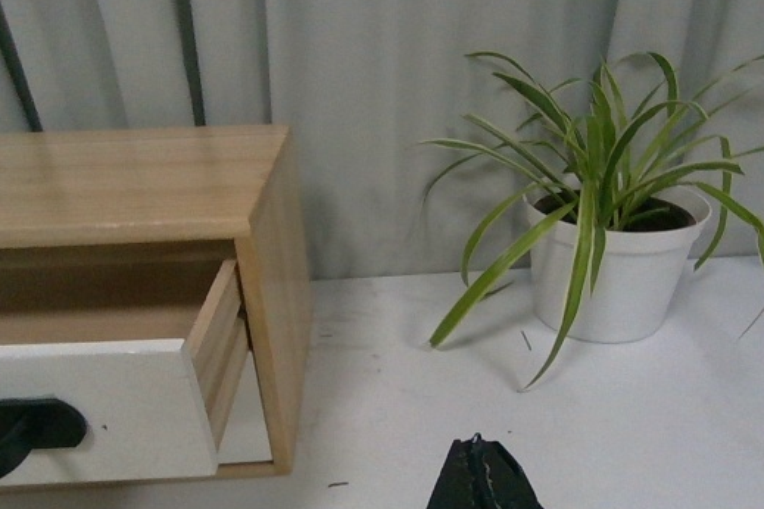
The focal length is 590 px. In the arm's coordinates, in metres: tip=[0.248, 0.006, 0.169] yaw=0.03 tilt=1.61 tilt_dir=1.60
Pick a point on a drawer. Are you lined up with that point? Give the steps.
Drawer: pixel (90, 411)
Going straight down, the gripper lands: below the picture
Offset right in the picture ≈ -0.149 m
Offset up in the picture ≈ 0.136 m
Picture right, in the arm's axes = (cos(yaw), sin(yaw)) = (cos(0.03), sin(0.03)) = (1.000, 0.030)
Picture up, in the arm's axes = (-sin(yaw), cos(yaw)) = (-0.030, 1.000)
Move = offset right × picture right + offset up × picture up = -0.149 × (1.000, 0.030) + 0.136 × (-0.030, 1.000) = (-0.153, 0.132) m
New position = tip + move = (0.248, 0.006) + (-0.153, 0.132) = (0.095, 0.138) m
Length of the move = √((-0.153)² + 0.132²) = 0.202 m
Lined up (within 0.02 m)? 0.202 ≥ 0.02, so no
